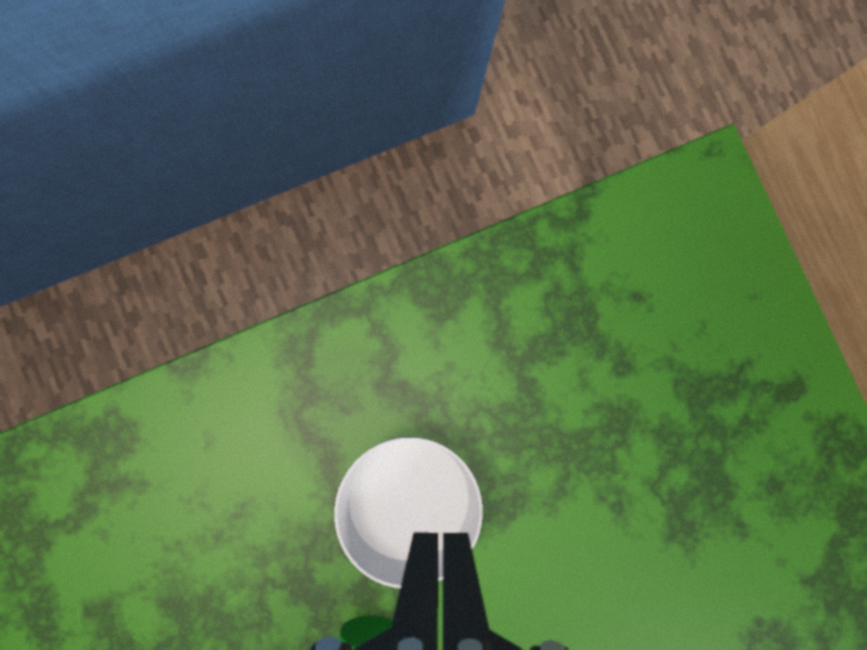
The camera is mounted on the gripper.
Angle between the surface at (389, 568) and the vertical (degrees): 9
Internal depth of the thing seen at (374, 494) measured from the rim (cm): 3.3
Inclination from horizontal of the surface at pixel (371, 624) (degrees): 90
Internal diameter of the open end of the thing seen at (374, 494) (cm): 9.7
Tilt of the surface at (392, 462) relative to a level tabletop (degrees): 0
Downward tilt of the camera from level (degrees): 85
